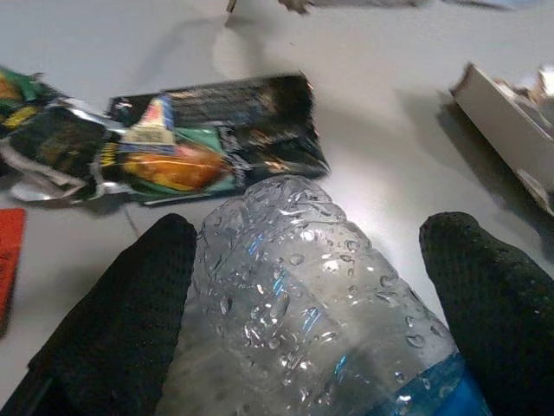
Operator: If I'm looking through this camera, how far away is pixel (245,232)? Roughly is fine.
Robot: 11cm from the camera.
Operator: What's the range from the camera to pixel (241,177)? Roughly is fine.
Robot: That's 14cm.
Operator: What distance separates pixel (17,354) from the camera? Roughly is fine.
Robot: The camera is 11cm from pixel (17,354).
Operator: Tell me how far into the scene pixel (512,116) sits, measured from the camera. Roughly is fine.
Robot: Estimated at 17cm.
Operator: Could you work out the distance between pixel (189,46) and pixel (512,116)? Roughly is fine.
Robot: 18cm or so.
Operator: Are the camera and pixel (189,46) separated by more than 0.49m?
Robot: Nope.
